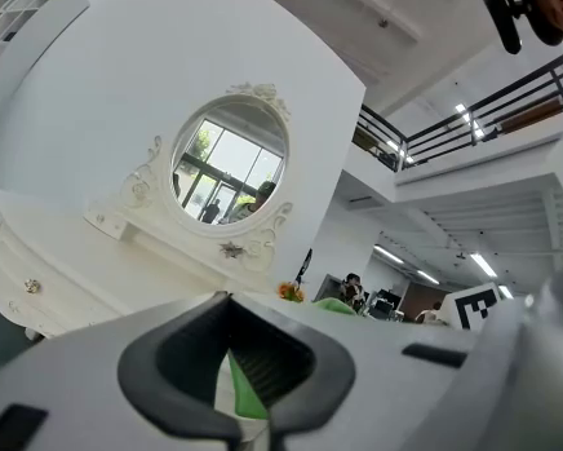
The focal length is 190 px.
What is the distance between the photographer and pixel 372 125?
3.143 metres

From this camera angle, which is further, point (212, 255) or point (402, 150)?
point (402, 150)

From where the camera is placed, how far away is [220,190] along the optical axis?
740 millimetres

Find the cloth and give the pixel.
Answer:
[239,389]

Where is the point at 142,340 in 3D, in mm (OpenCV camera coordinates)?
(-46, 44, 54)

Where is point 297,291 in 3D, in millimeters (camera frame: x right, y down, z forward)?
(60, 229, 687)

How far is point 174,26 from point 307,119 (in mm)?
874

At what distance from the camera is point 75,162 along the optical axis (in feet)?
1.632

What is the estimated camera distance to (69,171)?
49.1 cm

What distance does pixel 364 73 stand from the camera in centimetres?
425.1

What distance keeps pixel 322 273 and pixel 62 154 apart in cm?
401.1

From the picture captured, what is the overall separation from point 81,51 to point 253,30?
998 mm

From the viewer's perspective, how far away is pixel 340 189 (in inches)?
140.46

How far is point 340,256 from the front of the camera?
4.018 meters

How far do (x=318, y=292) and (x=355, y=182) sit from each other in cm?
215.2

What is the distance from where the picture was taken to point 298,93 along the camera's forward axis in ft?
2.662

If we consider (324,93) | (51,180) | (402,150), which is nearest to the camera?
(51,180)
